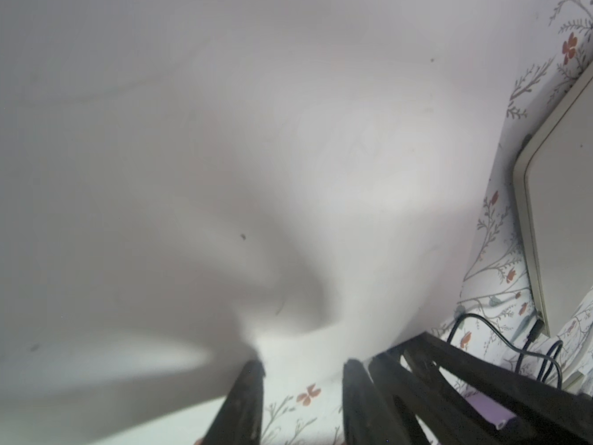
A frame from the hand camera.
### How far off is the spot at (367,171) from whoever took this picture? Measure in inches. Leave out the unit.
3.4

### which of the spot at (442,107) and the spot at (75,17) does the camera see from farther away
spot at (442,107)

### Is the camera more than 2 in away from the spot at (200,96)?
yes

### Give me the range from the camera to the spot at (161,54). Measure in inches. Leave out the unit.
2.2

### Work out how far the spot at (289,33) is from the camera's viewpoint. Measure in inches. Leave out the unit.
2.5

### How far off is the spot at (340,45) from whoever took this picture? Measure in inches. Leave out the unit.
2.7

